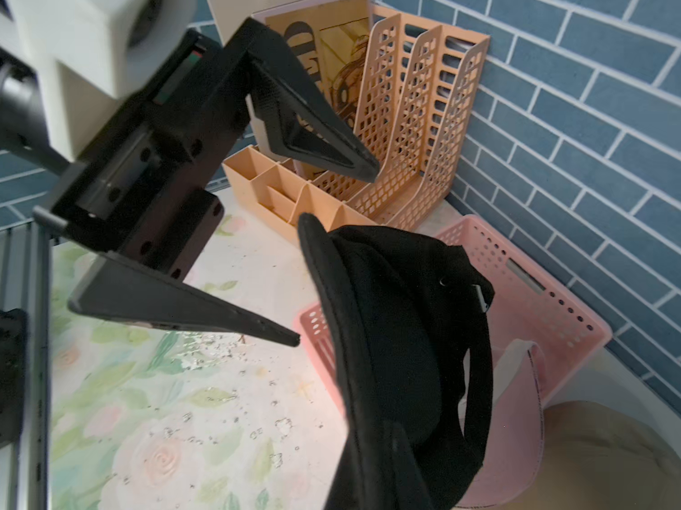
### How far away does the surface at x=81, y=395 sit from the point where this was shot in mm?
441

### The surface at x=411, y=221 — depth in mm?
575

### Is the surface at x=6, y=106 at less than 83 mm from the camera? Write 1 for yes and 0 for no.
0

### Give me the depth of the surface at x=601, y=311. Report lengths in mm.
443

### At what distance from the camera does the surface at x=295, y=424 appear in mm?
399

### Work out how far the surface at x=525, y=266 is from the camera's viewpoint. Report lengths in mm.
448

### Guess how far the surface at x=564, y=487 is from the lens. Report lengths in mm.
268

